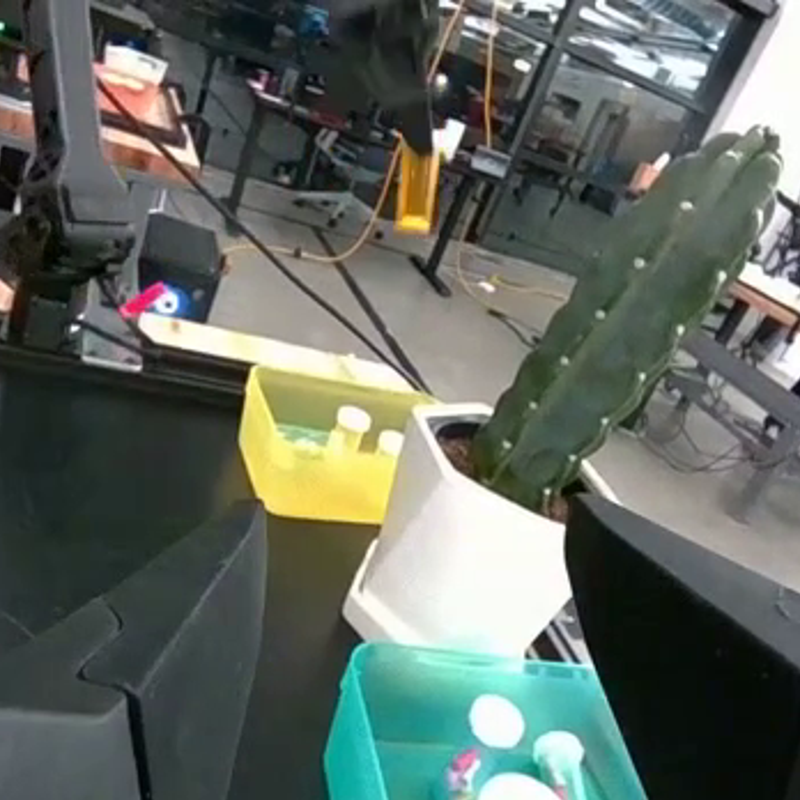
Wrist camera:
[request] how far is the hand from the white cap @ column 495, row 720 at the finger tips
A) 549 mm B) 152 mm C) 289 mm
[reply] C
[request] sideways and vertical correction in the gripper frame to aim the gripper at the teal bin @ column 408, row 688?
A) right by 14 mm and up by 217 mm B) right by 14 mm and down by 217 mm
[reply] B
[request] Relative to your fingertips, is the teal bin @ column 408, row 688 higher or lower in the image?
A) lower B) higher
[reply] A
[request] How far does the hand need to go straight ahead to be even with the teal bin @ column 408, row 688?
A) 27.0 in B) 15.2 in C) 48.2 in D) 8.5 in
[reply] D
